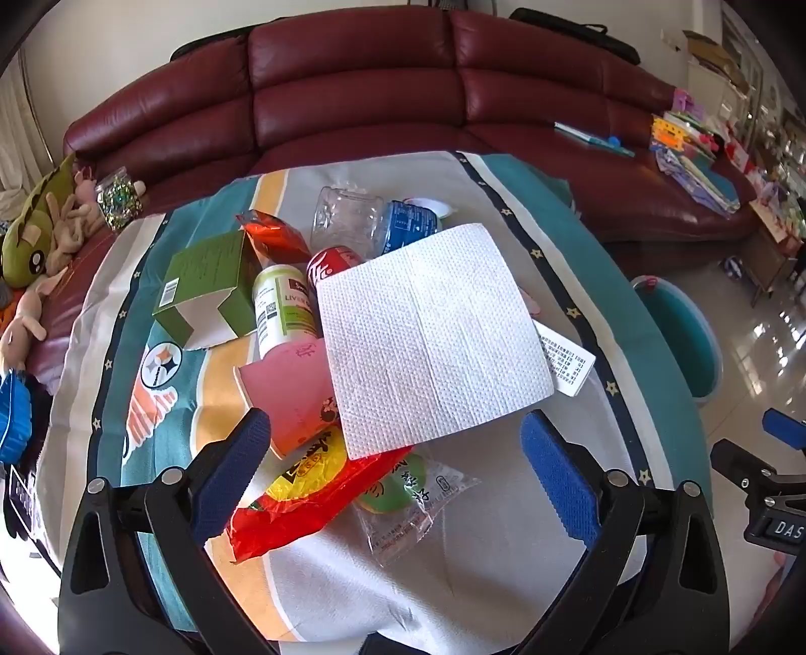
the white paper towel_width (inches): 5.2
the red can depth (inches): 10.0
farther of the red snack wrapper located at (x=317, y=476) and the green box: green box
